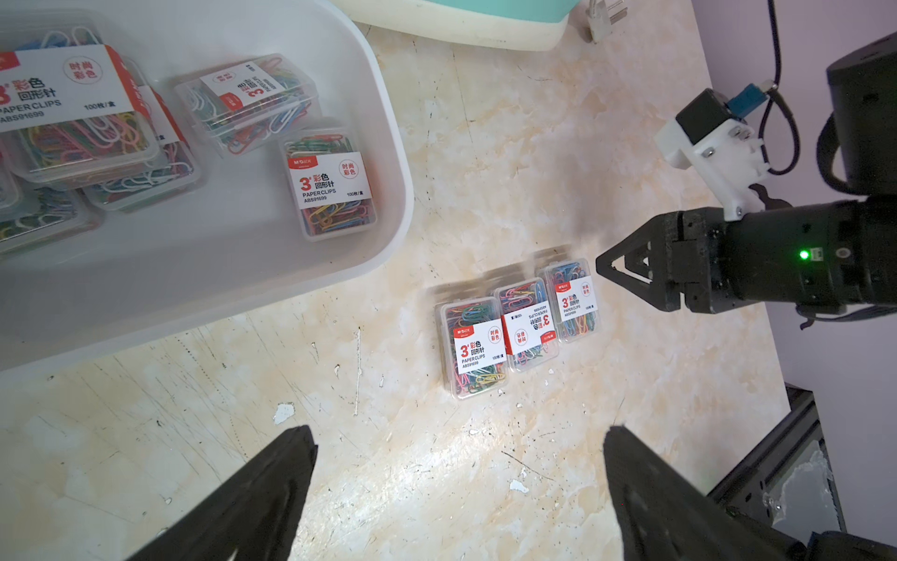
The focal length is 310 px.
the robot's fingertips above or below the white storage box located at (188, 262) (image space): below
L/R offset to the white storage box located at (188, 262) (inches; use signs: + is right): -6
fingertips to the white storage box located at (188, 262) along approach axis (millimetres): 113
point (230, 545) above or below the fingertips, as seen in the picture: below
